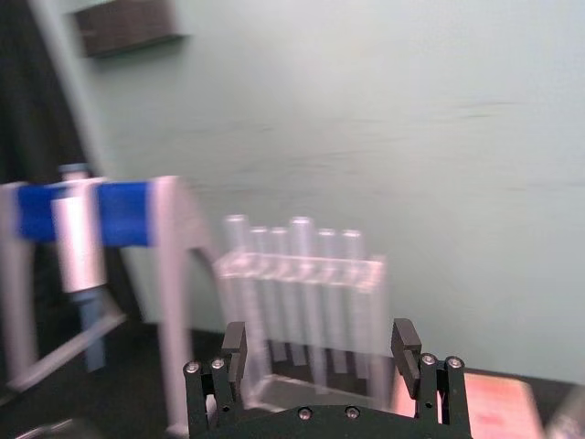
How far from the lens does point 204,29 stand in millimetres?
702

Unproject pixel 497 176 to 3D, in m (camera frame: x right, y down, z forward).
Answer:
(0.354, -0.076, 0.614)

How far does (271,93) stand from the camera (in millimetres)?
701

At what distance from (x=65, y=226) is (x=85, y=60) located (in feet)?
2.057

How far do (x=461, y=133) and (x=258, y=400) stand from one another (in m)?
0.521

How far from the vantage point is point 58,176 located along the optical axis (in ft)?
2.647

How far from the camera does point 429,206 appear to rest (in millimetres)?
673

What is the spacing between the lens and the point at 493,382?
1.128 feet

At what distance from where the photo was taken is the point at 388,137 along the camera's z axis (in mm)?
653

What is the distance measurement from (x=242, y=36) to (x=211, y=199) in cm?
35.4

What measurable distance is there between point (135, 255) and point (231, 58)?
22.78 inches

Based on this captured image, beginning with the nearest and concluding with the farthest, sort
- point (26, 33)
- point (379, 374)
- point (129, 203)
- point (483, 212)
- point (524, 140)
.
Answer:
point (379, 374), point (129, 203), point (524, 140), point (483, 212), point (26, 33)

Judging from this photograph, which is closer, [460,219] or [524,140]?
[524,140]

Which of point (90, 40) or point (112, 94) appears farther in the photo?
point (112, 94)

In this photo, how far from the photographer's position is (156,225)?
0.357 m

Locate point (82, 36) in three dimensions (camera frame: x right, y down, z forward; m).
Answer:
(-0.443, -0.390, 0.755)

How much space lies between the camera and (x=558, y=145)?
56.8 centimetres

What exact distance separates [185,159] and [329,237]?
59.6 cm

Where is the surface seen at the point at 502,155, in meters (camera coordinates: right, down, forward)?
(0.353, -0.109, 0.600)

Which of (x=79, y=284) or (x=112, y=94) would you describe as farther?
(x=112, y=94)

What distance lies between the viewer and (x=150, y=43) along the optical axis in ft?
2.360

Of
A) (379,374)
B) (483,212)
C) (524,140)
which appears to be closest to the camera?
(379,374)

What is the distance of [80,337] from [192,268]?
380 millimetres
